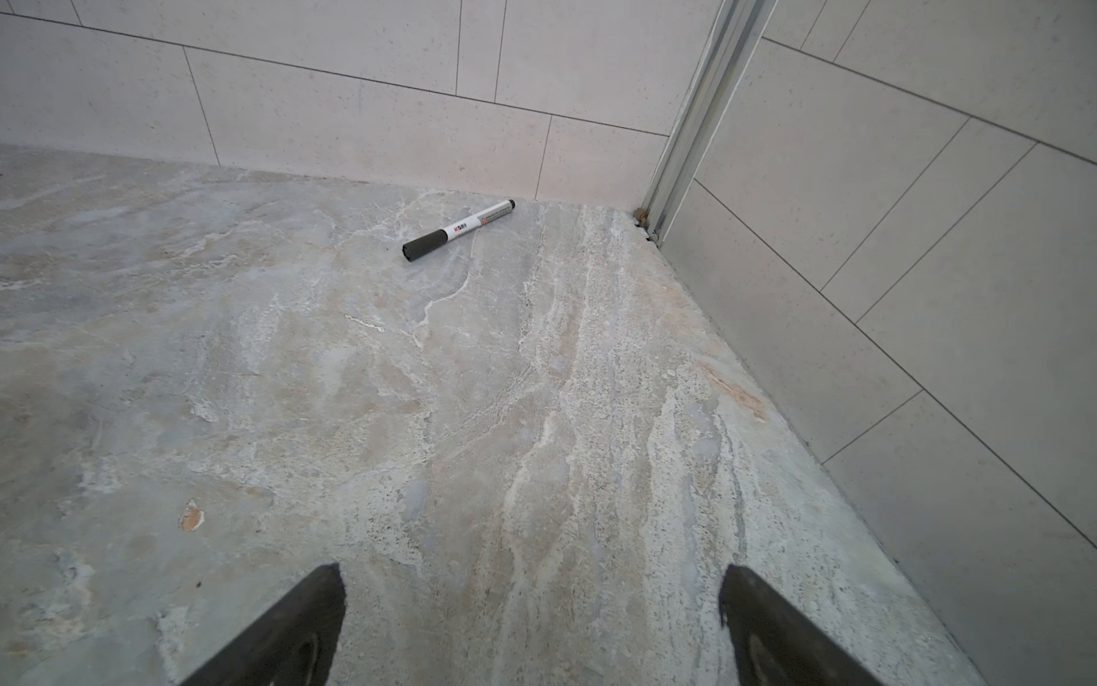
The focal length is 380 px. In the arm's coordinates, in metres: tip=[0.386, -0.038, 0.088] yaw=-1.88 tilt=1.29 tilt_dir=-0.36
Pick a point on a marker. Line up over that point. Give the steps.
Marker: pixel (436, 239)
Where the gripper would land: (490, 657)
Error right in the picture ≈ -0.069 m
Error up in the picture ≈ 0.282 m
Picture right, in the arm's axes = (cos(yaw), sin(yaw)) = (cos(-1.88), sin(-1.88)) = (-0.304, -0.953)
Picture up, in the arm's axes = (-sin(yaw), cos(yaw)) = (0.953, -0.304)
Move = error right × picture right + error up × picture up = -0.069 × (-0.304, -0.953) + 0.282 × (0.953, -0.304) = (0.290, -0.020) m
Goal = tip + move = (0.386, -0.038) + (0.290, -0.020) = (0.676, -0.058) m
Distance to move = √(0.290² + (-0.020)²) = 0.291 m
Lined up before moving (within 0.02 m)? 0.291 ≥ 0.02, so no
